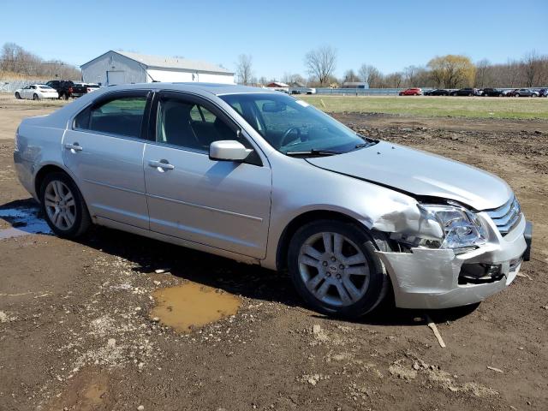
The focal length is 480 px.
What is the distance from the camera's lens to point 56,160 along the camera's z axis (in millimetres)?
5125

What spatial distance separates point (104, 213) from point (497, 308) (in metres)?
3.71

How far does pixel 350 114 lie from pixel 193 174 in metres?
26.0

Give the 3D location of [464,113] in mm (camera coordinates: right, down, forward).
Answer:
(11323, -5471, 28797)

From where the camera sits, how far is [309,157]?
151 inches

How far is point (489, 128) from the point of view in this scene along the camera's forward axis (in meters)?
18.4

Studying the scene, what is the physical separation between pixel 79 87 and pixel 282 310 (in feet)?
150

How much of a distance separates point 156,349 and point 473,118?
79.3ft

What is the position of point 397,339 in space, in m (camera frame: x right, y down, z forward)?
(0.85, 0.92, 3.34)

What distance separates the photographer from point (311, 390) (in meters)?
2.79

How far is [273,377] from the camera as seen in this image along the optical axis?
9.57 feet

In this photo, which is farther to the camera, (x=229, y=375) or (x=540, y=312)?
(x=540, y=312)

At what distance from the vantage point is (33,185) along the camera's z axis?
215 inches

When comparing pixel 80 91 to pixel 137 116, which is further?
pixel 80 91

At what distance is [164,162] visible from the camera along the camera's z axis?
4289 mm

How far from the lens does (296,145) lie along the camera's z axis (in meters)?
4.06

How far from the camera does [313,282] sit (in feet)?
12.1

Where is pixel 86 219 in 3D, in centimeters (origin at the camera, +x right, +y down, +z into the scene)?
(-198, 15, 512)

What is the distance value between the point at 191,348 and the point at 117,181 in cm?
208

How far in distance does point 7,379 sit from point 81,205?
2.47 m

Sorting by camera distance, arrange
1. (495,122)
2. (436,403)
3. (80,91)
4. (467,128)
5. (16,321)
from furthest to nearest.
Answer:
(80,91), (495,122), (467,128), (16,321), (436,403)

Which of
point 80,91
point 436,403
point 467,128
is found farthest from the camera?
point 80,91

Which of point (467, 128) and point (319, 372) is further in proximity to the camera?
point (467, 128)
